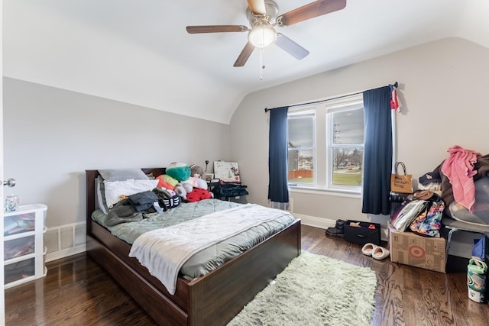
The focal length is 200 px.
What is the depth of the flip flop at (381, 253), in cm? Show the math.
Opposite edges: (371, 254), (389, 254)
Actual size across the view ≈ 21.3 cm
Apparent size = 389 - 371 = 18 px
Distance = focal length * actual size / apparent size = 200 * 21.3 / 18 = 236.7 cm
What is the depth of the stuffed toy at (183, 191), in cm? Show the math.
Opposite edges: (190, 183), (181, 197)
Actual size across the view ≈ 25.4 cm
Apparent size = sqrt((190 - 181)^2 + (197 - 183)^2) = 17 px
Distance = focal length * actual size / apparent size = 200 * 25.4 / 17 = 298.8 cm
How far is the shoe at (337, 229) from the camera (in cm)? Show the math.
Opposite edges: (325, 230), (344, 230)
Actual size across the view ≈ 28.1 cm
Apparent size = 344 - 325 = 19 px
Distance = focal length * actual size / apparent size = 200 * 28.1 / 19 = 295.8 cm
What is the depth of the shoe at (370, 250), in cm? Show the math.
Opposite edges: (372, 243), (364, 255)
Actual size across the view ≈ 17.0 cm
Apparent size = sqrt((372 - 364)^2 + (255 - 243)^2) = 14 px
Distance = focal length * actual size / apparent size = 200 * 17.0 / 14 = 242.9 cm
